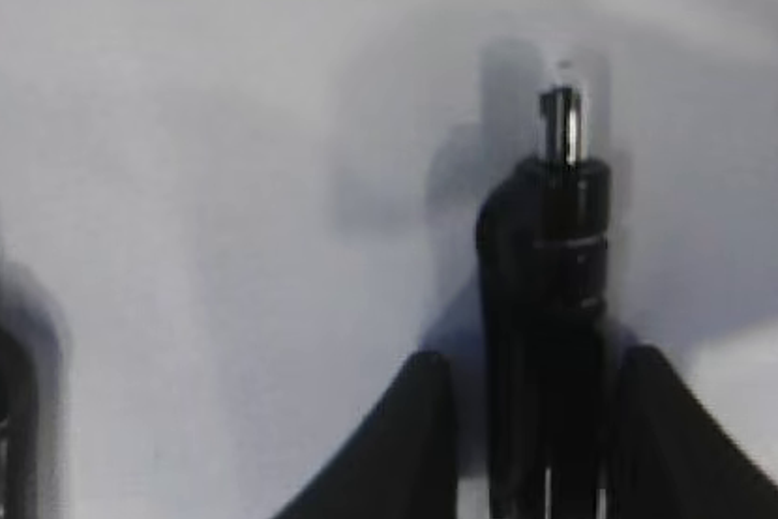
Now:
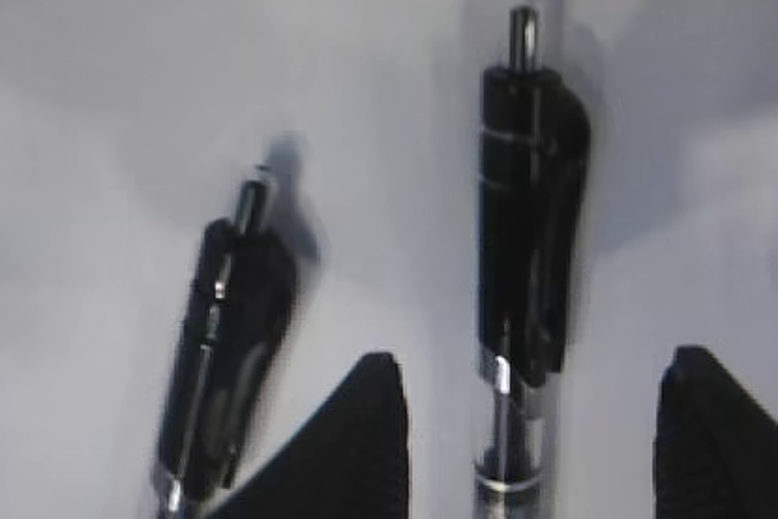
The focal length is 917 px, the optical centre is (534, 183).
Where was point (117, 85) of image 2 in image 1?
out of view
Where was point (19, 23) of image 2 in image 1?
out of view
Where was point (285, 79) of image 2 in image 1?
out of view
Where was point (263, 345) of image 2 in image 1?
moved
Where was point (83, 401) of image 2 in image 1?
out of view
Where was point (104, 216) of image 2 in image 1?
out of view
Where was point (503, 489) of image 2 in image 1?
out of view
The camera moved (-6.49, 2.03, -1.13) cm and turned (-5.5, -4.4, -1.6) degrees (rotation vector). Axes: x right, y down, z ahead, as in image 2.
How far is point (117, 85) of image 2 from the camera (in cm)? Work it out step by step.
Same point in image 1: out of view, so can't triangulate
Depth by eye ≈ 14.4 cm
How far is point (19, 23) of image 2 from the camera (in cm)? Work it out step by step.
Same point in image 1: out of view, so can't triangulate
Depth by eye ≈ 14.2 cm
